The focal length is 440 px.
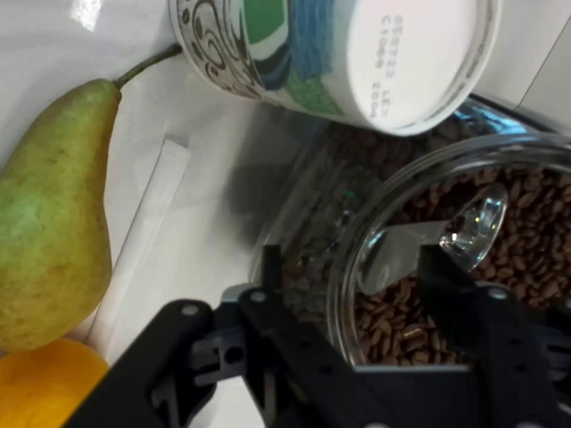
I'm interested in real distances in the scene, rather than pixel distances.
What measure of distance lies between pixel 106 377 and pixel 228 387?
0.261m

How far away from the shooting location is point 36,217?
160mm

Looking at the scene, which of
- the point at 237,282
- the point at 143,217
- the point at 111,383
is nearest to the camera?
the point at 111,383

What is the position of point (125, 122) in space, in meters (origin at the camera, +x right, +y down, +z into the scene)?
(-0.075, -0.043, 0.204)

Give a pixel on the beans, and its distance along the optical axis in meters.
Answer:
(557, 249), 0.240 meters

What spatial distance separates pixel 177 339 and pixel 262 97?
0.111 meters

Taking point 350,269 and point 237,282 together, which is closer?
point 350,269

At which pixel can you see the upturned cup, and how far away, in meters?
(413, 53), 0.136 meters

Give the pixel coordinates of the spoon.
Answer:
[476, 228]

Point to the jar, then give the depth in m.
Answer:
(341, 292), 0.164 m

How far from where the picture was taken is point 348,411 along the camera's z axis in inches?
2.91

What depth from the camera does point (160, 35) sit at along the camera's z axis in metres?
0.195

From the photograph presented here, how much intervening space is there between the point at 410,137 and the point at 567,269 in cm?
14.2

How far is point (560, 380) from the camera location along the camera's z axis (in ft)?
0.391

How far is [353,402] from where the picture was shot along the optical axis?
0.076m

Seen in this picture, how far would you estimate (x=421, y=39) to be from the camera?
0.136m

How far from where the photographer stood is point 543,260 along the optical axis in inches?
9.57

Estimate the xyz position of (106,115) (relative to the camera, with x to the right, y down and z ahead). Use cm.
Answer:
(-7.4, -4.1, 17.9)

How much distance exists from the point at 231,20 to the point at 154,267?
0.487 feet

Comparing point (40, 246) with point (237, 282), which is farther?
point (237, 282)

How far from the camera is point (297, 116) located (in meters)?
0.254
